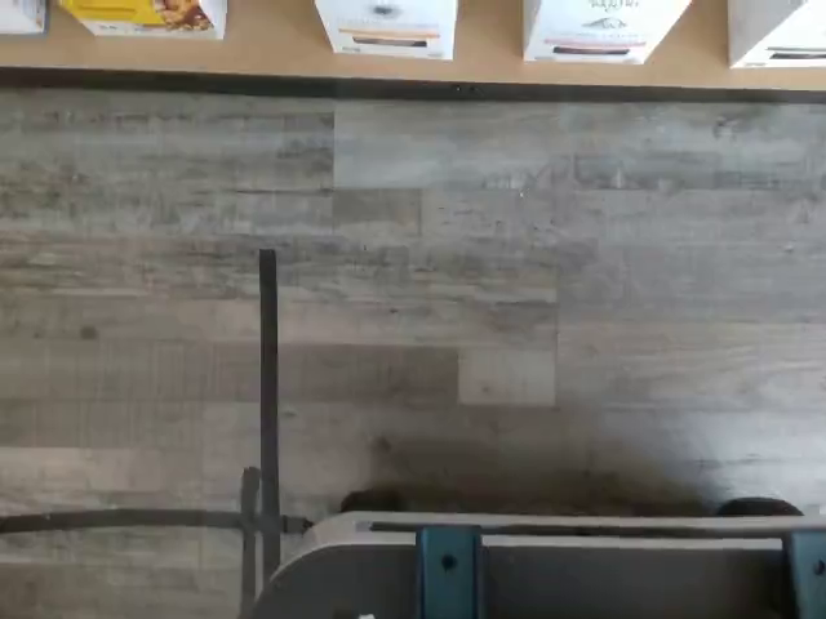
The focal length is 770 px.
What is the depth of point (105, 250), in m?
0.862
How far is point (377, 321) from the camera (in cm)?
85.4
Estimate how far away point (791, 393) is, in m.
0.840
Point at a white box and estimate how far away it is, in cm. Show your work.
Position in the image: (565, 31)
Endpoints: (524, 32), (667, 32)
Size in the image = 667 - 524 = 143 px
Actual size ≈ 12.5 cm
Depth = focal length * actual size / size in the image = 770 * 12.5 / 143 = 67.3 cm
